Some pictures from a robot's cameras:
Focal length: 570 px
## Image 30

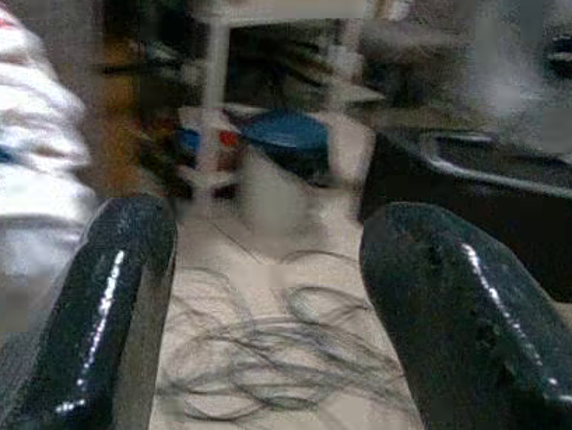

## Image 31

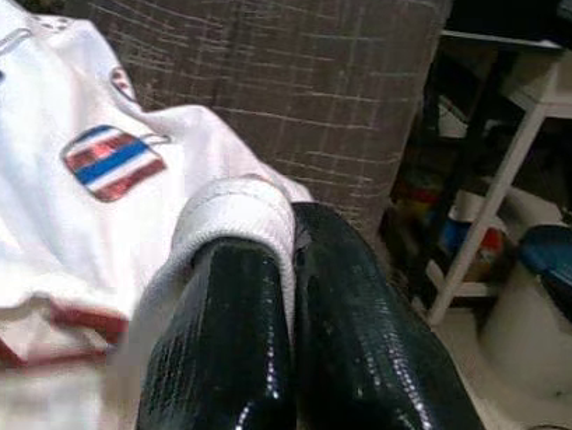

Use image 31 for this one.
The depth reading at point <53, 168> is 21.8 cm.
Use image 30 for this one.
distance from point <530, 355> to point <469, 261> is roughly 1.5 cm
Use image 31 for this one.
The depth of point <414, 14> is 46.9 cm.
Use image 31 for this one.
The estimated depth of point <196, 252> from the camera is 8.0 cm.
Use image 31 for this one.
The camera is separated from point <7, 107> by 23.4 cm.
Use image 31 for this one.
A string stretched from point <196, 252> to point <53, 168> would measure 16.1 cm.
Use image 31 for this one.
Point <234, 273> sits 7.1 cm from the camera.
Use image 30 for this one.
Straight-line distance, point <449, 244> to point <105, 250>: 4.6 cm.
